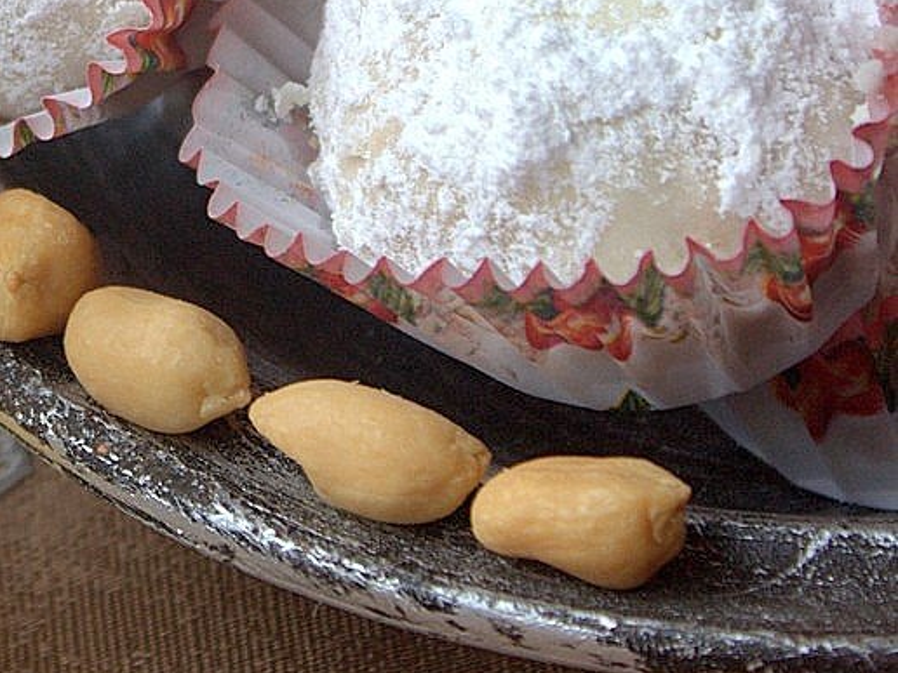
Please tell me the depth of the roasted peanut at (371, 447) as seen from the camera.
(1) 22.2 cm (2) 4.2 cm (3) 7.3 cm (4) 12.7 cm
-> (1)
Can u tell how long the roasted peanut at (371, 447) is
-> 1.3 cm
